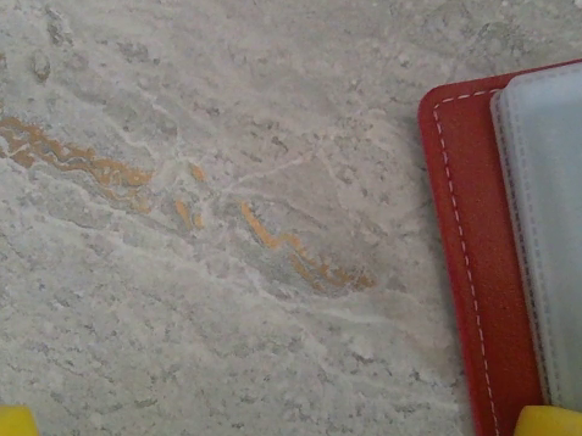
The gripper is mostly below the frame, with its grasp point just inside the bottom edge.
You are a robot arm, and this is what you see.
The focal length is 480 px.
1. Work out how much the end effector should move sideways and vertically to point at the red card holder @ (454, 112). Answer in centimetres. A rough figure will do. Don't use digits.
Right: four centimetres; up: six centimetres
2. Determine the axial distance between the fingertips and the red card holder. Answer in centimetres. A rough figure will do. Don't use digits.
Three centimetres
